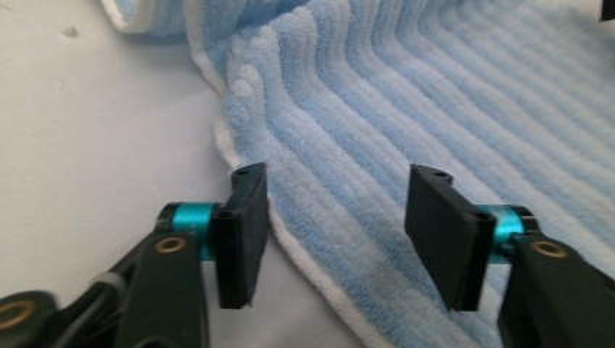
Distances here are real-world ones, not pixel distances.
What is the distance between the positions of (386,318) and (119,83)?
5.35 inches

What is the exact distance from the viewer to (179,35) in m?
0.150

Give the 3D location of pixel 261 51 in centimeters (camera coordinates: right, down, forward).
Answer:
(-1.6, -4.3, 11.1)

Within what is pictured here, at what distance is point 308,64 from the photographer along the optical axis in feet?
0.436

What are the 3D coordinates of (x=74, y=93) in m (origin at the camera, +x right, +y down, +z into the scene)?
(-0.093, -0.032, 0.124)

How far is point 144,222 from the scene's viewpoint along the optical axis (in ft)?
0.337

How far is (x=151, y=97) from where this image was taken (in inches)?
5.06

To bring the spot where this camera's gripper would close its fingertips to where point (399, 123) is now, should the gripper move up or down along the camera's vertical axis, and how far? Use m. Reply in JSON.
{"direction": "up", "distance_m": 0.030}

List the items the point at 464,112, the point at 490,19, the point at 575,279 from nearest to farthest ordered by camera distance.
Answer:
the point at 575,279
the point at 464,112
the point at 490,19

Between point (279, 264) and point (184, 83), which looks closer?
point (279, 264)

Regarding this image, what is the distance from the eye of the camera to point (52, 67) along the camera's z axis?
0.129 m

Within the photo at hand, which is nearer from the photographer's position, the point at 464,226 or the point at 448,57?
the point at 464,226

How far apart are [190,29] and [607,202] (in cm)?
19.3

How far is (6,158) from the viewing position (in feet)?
0.349

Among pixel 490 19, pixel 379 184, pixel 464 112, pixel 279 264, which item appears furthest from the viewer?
pixel 490 19

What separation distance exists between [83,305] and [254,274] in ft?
0.114

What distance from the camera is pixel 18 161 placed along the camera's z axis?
107 mm

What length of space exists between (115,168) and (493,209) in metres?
0.120

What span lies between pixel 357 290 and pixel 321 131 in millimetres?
65

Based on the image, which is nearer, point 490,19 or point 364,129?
point 364,129

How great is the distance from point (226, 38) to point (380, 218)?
0.341 ft

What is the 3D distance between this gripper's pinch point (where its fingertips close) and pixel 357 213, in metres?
0.012

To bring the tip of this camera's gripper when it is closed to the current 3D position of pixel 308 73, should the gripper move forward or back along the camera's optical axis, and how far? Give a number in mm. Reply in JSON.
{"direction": "forward", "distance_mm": 21}

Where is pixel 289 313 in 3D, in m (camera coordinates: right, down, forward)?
(-0.006, 0.042, 0.095)

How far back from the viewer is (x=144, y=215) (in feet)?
0.341

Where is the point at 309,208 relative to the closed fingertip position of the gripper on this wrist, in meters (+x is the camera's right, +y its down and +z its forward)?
(-0.009, 0.005, 0.001)

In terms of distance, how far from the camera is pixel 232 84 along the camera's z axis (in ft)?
0.356
